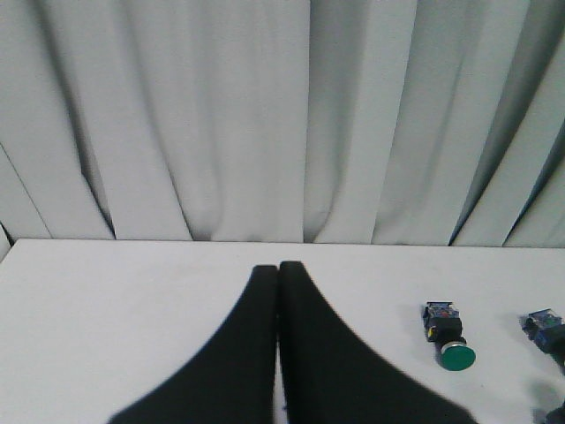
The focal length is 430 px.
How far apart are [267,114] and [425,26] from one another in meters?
0.189

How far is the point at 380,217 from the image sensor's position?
0.631 meters

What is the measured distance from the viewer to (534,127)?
0.506 meters

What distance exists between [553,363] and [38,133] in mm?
664

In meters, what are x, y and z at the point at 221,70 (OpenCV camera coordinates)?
(-0.067, -0.134, 0.471)

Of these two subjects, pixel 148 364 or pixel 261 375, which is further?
pixel 148 364

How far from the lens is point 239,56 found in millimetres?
460

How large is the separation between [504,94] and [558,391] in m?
0.336

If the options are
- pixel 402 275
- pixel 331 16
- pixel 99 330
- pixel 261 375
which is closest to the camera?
pixel 261 375

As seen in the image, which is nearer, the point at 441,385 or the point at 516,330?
the point at 441,385

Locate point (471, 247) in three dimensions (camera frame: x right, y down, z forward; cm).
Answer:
(28.3, 8.0, 65.7)

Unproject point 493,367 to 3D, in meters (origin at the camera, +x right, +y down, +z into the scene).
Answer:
(0.242, 0.199, 0.505)

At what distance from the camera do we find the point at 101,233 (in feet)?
2.099

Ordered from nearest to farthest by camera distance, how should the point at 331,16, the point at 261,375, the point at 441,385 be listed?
the point at 261,375 → the point at 331,16 → the point at 441,385

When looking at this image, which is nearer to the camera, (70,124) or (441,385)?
(441,385)

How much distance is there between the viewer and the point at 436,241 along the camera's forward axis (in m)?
0.649

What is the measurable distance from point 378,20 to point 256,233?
0.333m

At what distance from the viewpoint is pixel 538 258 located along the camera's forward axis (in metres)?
0.644

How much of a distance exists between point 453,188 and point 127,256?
18.02 inches

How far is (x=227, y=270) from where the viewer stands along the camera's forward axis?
60.6 centimetres

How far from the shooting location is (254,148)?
20.85 inches

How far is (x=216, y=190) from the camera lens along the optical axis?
0.579 m

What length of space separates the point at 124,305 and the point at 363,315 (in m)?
0.304
